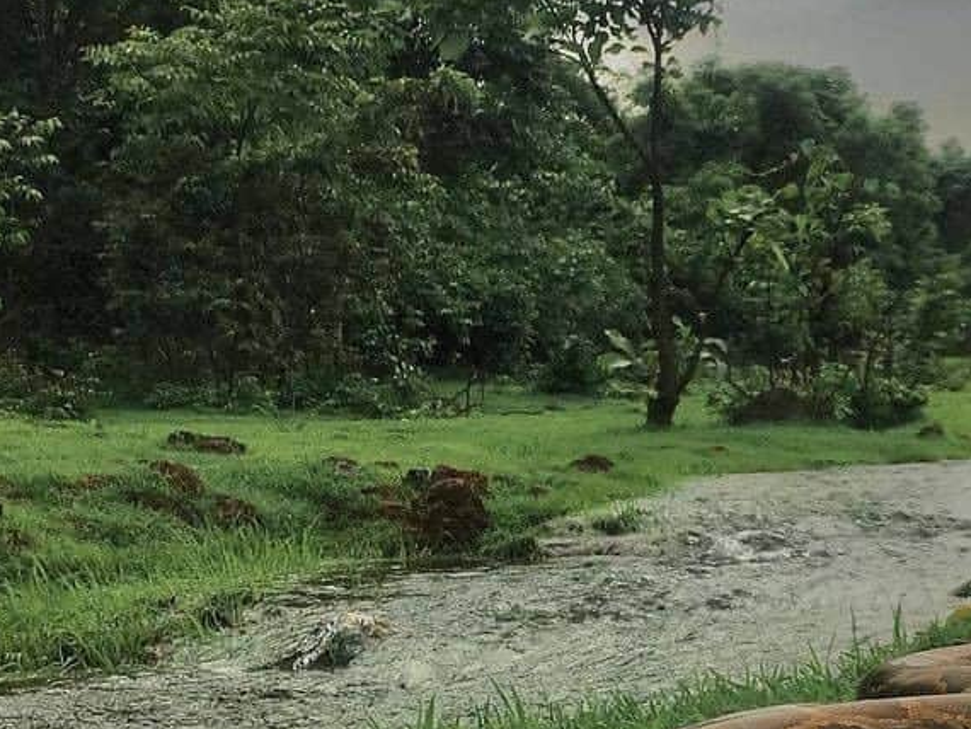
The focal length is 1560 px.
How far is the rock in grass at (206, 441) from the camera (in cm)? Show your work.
Edges: (166, 437), (246, 450)
Real size ≈ 28.8 cm
Apparent size = √((246 − 166)² + (450 − 437)²) = 81 px
Depth = focal length × real size / apparent size = 1560 × 28.8 / 81 = 554.7 cm
